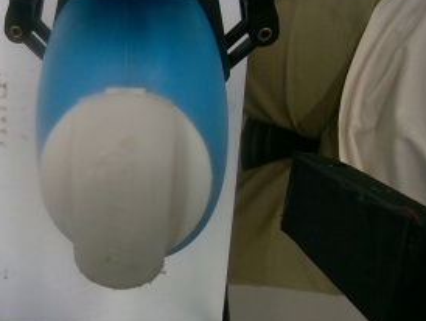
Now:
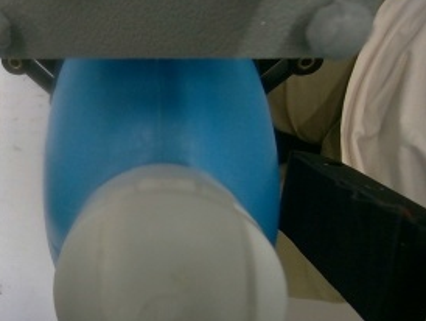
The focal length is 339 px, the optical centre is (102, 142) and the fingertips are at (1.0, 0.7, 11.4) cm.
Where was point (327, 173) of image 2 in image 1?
[315, 135]
